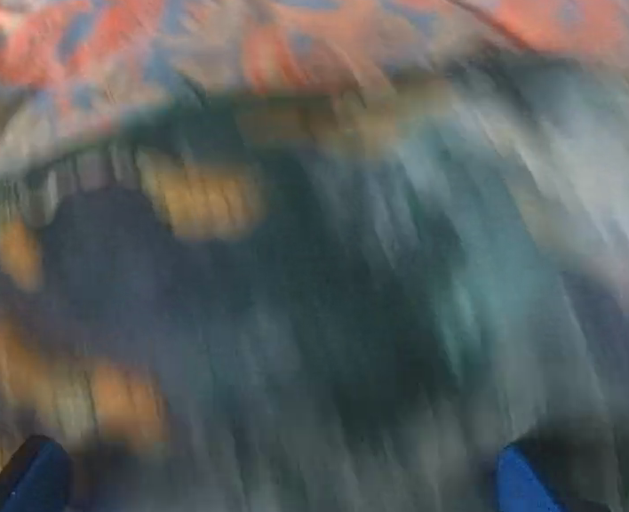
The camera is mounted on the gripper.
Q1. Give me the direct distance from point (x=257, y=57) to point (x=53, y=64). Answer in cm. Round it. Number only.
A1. 10

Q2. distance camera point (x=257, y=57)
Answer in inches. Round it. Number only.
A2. 9

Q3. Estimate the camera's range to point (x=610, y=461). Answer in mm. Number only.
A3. 130

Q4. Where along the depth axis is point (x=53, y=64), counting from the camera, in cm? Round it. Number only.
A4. 24

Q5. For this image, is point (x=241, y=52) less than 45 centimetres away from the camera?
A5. yes

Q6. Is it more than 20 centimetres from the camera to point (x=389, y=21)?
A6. yes

